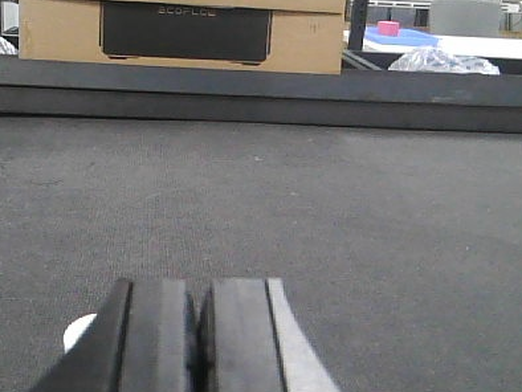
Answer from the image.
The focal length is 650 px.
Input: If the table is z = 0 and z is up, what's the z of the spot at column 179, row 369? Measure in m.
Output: about 0.193m
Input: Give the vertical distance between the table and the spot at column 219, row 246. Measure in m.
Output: about 0.000m
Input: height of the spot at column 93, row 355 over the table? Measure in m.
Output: about 0.192m
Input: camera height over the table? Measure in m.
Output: about 0.245m
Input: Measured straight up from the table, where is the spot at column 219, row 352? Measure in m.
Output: about 0.192m
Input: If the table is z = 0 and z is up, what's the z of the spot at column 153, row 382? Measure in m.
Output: about 0.193m
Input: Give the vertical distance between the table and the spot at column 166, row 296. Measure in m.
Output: about 0.193m
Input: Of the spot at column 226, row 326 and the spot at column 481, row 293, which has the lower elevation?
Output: the spot at column 481, row 293
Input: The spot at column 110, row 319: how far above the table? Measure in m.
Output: about 0.192m
